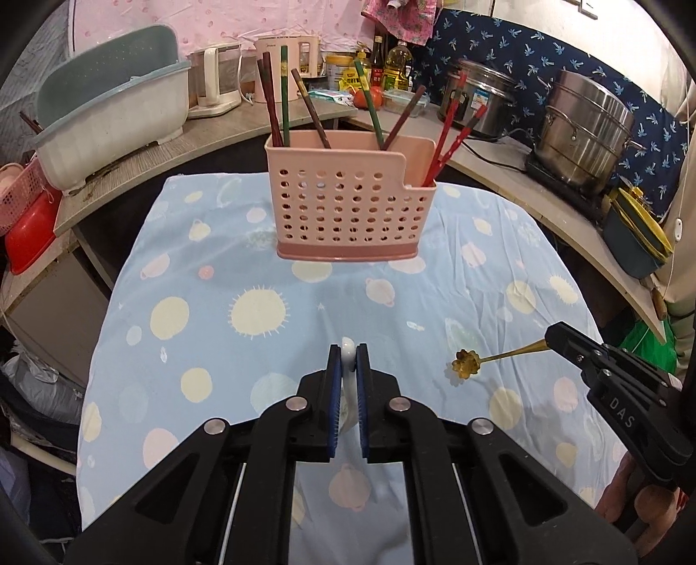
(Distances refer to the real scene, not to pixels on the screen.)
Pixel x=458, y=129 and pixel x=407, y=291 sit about 76.0 cm from each other.
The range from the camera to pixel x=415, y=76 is 100.6 cm.
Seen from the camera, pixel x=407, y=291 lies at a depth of 31.4 cm.
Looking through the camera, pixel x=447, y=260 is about 35.5 cm away.
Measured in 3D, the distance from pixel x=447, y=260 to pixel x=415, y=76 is 119.6 cm.
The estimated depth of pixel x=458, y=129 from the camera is 75.7 cm.
